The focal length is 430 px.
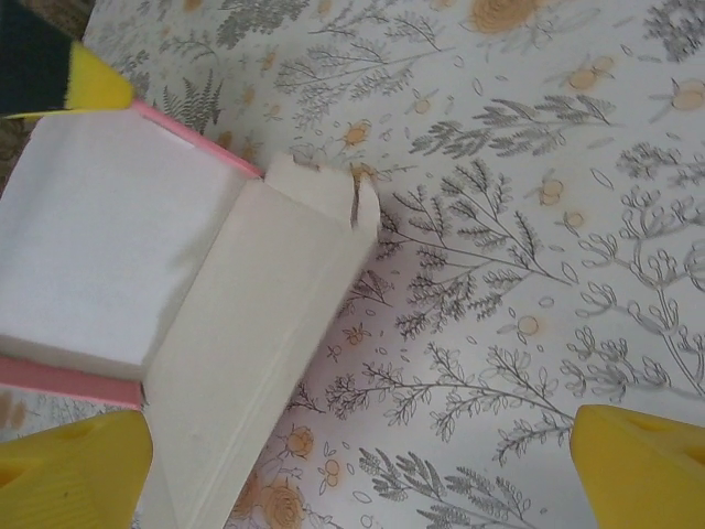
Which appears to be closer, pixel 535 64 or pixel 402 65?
pixel 535 64

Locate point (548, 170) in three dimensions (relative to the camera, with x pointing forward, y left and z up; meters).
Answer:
(0.216, -0.097, 0.047)

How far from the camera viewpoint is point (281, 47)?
362 mm

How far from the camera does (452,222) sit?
237 mm

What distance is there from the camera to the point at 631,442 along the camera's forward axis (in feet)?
0.246

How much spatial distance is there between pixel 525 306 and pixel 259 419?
13.9cm

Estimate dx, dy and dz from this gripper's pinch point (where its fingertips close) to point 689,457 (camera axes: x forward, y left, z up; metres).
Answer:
(-0.025, -0.052, 0.005)

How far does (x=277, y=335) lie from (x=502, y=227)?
13.1 centimetres

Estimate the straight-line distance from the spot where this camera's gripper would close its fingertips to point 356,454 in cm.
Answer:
15.4

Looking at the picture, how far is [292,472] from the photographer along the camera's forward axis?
0.250 m

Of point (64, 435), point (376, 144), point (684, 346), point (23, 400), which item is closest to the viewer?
point (64, 435)

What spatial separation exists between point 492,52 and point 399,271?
14.1 centimetres

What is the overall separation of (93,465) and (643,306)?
199 mm

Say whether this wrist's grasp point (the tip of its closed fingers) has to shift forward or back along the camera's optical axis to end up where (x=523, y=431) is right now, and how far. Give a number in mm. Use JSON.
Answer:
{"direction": "forward", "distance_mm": 99}

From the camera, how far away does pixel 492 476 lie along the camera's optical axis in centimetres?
19.4

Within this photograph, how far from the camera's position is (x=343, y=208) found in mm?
224

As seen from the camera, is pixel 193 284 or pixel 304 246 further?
pixel 193 284

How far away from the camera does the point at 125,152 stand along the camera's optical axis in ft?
0.921

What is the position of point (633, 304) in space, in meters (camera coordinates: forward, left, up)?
(0.182, -0.119, -0.017)

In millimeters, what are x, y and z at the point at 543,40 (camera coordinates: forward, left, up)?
(236, -104, 124)

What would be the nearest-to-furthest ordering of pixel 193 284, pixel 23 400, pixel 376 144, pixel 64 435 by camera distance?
pixel 64 435 < pixel 376 144 < pixel 193 284 < pixel 23 400

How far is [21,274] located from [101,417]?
0.852ft

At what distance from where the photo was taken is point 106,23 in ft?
1.942

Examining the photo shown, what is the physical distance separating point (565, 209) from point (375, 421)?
14.5 centimetres

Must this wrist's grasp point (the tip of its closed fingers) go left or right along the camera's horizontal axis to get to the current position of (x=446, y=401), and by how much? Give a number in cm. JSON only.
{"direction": "right", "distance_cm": 4.4}

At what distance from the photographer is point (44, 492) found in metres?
0.064

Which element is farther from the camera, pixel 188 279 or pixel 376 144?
pixel 188 279
